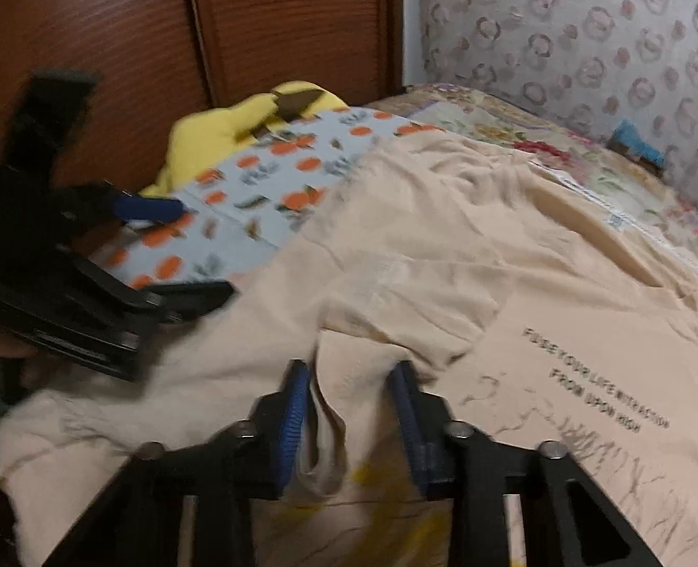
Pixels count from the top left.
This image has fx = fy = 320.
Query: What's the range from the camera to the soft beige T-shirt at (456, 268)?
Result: About 16.4 cm.
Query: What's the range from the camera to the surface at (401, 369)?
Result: About 11.0 cm.
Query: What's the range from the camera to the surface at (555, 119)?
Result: About 138.5 cm.
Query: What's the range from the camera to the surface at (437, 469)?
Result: About 6.4 cm.
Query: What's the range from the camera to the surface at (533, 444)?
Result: About 10.9 cm.
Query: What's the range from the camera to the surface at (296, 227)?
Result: About 20.6 cm.
